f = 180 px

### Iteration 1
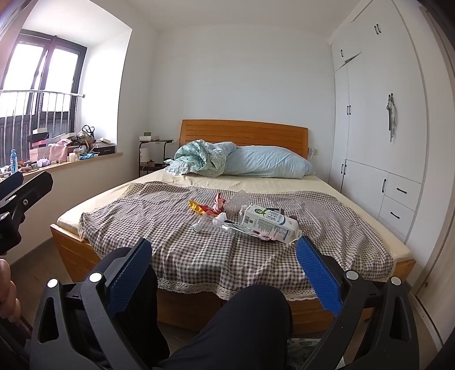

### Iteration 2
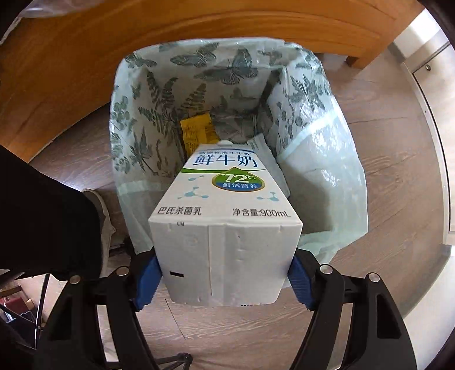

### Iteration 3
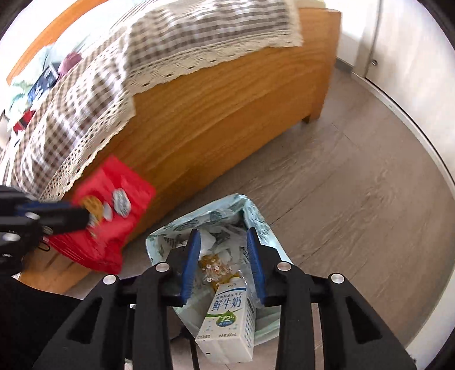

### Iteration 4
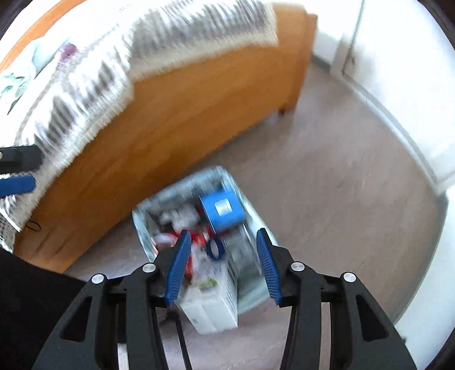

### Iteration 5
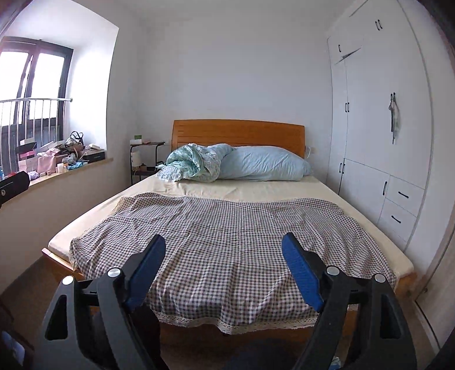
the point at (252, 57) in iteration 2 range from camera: 0.17 m
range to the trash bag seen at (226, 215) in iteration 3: 0.33 m
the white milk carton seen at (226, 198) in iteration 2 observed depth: 0.10 m
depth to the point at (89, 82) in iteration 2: 0.22 m
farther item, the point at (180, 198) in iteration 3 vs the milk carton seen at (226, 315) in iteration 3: The point at (180, 198) in iteration 3
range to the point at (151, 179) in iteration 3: 0.33 m
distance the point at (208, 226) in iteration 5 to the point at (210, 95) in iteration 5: 1.95 m
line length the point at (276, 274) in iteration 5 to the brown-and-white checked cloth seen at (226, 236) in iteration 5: 0.30 m
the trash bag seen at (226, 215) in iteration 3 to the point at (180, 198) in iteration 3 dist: 0.19 m
